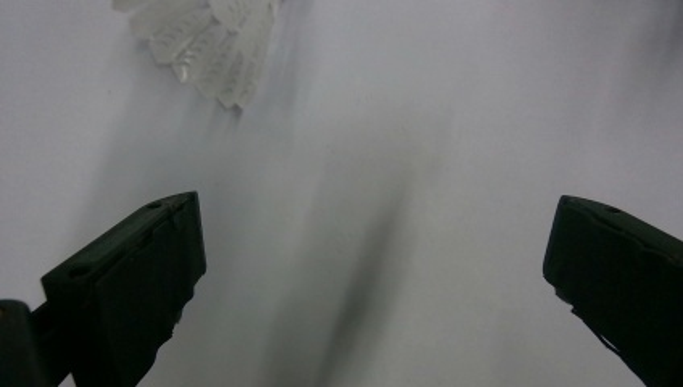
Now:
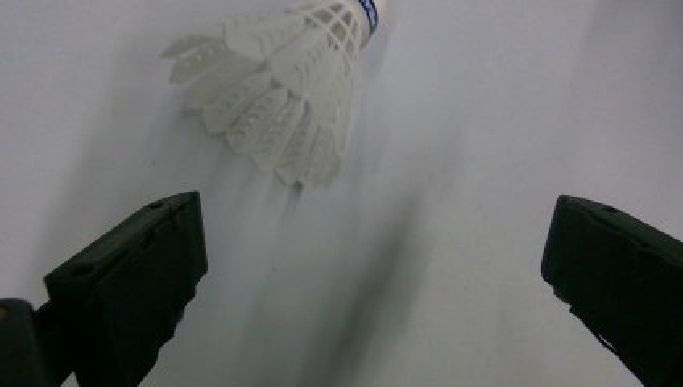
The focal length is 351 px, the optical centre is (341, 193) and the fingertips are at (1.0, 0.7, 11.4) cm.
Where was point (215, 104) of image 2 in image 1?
[160, 35]
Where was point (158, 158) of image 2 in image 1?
[112, 86]
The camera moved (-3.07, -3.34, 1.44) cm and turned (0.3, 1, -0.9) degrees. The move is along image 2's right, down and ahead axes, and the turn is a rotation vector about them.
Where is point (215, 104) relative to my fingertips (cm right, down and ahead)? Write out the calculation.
Match in image 1: (160, 35)
Lens distortion: small
With the camera's turn undone = (160, 35) rotated by (-0.3, -1, 0.9) degrees = (155, 33)
Disparity in y = 33 - 104 = -71 px
Pixels from centre = 33 - 193 = -160 px
Depth = (focal length × move down - pixels from centre × move ahead) / disparity = (351 × (-3.34) - (-160) × 1.44) / (-71) = (-1172.34 - (-230.4)) / (-71) = -941.94 / (-71) = 13.3 cm
Right of the camera = (x - centre x) × depth / focal length = (215 - 341) × 13.3 / 351 = -4.8 cm
Down from the camera = (y - centre y) × depth / focal length = (104 - 193) × 13.3 / 351 = -3.4 cm
From the fingertips = (right, down, depth) - fingertips = (-4.8, -3.4, 13.3) - (1.0, 0.7, 11.4) = (-5.8, -4.1, 1.9) cm
Would the fingertips close on that exact spot? no
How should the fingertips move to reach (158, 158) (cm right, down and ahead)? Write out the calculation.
Match in image 1: (112, 86)
Lens distortion: small
With the camera's turn undone = (112, 86) rotated by (-0.3, -1, 0.9) degrees = (105, 83)
Disparity in y = 83 - 158 = -75 px
Pixels from centre = 83 - 193 = -110 px
Depth = (focal length × move down - pixels from centre × move ahead) / disparity = (351 × (-3.34) - (-110) × 1.44) / (-75) = (-1172.34 - (-158.4)) / (-75) = -1013.94 / (-75) = 13.5 cm
Right of the camera = (x - centre x) × depth / focal length = (158 - 341) × 13.5 / 351 = -7.0 cm
Down from the camera = (y - centre y) × depth / focal length = (158 - 193) × 13.5 / 351 = -1.3 cm
From the fingertips = (right, down, depth) - fingertips = (-7.0, -1.3, 13.5) - (1.0, 0.7, 11.4) = (-8.0, -2.0, 2.1) cm
Would the fingertips close on that exact spot? no
